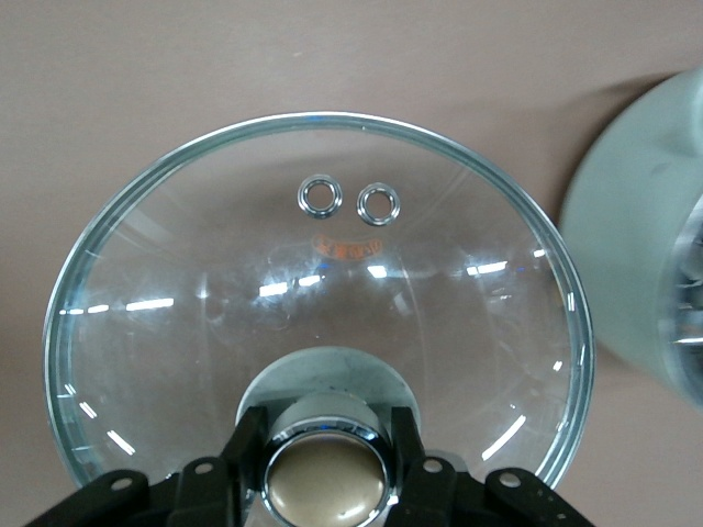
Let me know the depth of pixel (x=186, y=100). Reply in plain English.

11.9 inches.

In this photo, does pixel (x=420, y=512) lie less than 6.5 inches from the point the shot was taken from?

Yep.

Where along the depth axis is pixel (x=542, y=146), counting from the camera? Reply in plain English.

The camera is 13.2 inches from pixel (x=542, y=146).

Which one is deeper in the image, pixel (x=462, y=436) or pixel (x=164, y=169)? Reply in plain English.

I'd go with pixel (x=462, y=436).

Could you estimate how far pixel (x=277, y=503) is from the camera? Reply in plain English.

Looks like 5.3 inches.

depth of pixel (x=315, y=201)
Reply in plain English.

Roughly 10.6 inches from the viewpoint.

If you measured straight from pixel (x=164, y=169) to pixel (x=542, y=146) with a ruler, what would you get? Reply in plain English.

roughly 11.0 inches

